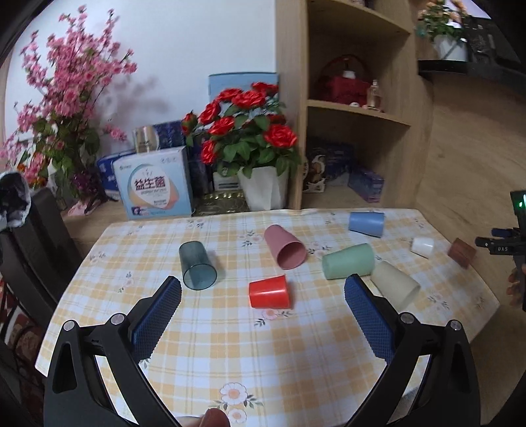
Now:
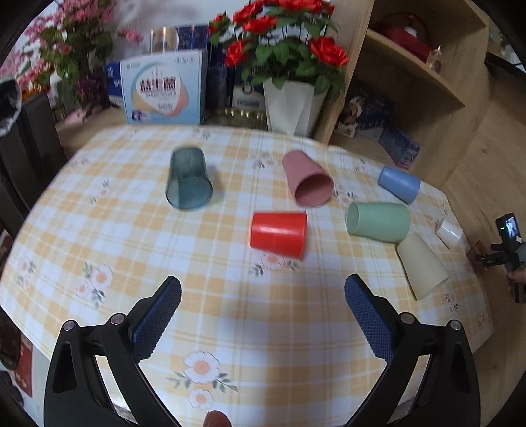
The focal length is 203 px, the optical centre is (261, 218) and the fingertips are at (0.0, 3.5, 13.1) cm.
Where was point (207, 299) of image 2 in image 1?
[229, 348]
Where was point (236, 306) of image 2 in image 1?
[250, 348]
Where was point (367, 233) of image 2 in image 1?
[340, 275]
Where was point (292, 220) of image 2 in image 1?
[277, 283]
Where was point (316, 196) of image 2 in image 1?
[294, 260]
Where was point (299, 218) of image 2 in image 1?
[282, 280]
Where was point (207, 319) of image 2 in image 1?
[231, 360]
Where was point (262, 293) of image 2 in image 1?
[267, 336]
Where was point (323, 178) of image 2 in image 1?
[296, 244]
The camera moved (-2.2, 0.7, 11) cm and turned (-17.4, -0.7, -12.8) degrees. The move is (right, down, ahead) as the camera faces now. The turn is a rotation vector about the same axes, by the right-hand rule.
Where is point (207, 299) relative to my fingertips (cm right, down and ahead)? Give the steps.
Same point in image 1: (229, 348)
Lens distortion: too large to triangulate
Estimated depth ~ 22.0 cm
Right of the camera ~ -6.4 cm
Down from the camera ~ 9.6 cm
From the fingertips = (right, down, depth) - fingertips = (-6.4, 9.6, 22.0) - (0.0, 3.5, 13.1) = (-6.4, 6.1, 8.9) cm
If I closed now, would that point be between the fingertips? no
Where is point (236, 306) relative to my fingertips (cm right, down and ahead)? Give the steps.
Same point in image 1: (250, 348)
Lens distortion: too large to triangulate
Estimated depth ~ 22.1 cm
Right of the camera ~ -2.9 cm
Down from the camera ~ 10.3 cm
From the fingertips = (right, down, depth) - fingertips = (-2.9, 10.3, 22.1) - (0.0, 3.5, 13.1) = (-2.9, 6.8, 9.0) cm
If I closed now, would that point be between the fingertips? no
